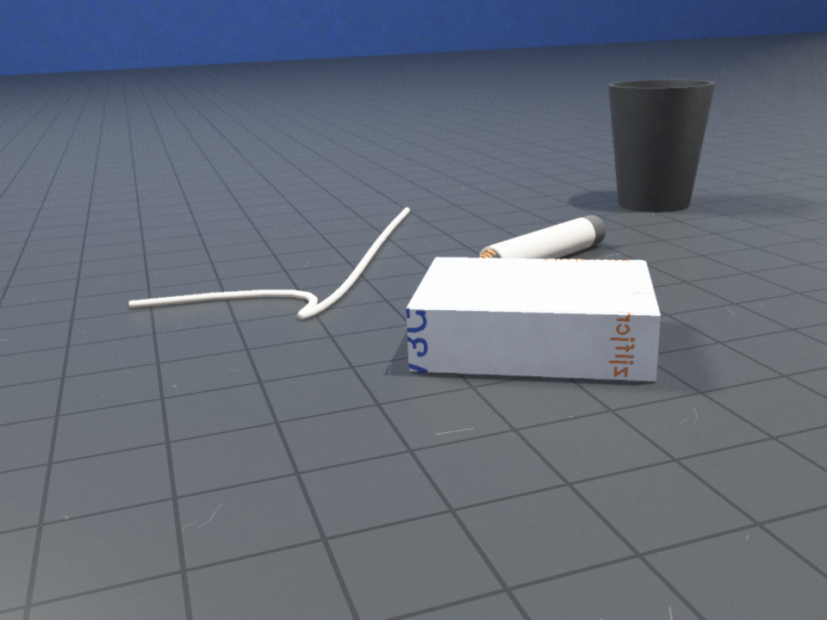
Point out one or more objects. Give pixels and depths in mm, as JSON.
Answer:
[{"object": "box", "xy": [535, 319], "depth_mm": 316}, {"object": "cup", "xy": [658, 140], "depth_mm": 555}]

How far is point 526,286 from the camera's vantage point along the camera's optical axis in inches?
13.47

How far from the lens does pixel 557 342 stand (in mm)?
317

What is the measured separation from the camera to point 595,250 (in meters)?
0.493

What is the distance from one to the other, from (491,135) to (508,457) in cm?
75.4

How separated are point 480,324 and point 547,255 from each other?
6.02 inches

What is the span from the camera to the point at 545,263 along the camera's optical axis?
373 mm

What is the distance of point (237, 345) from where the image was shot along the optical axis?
368 millimetres

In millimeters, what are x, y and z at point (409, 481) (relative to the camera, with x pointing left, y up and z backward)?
(1, -53, -255)

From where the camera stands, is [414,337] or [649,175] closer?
[414,337]

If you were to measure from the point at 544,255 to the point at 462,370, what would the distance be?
0.496 ft

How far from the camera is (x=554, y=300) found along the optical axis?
0.325 metres

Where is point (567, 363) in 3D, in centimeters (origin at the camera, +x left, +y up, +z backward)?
(-5.9, -2.1, -31.9)

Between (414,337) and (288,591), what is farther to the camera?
(414,337)

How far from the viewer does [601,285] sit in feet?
1.114

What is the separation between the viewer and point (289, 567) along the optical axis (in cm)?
21.7

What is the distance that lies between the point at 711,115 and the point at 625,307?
0.856m

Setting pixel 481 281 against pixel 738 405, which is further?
pixel 481 281
